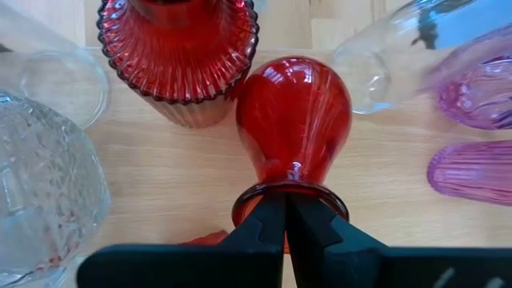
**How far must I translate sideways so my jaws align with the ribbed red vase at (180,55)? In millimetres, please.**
38 millimetres to the left

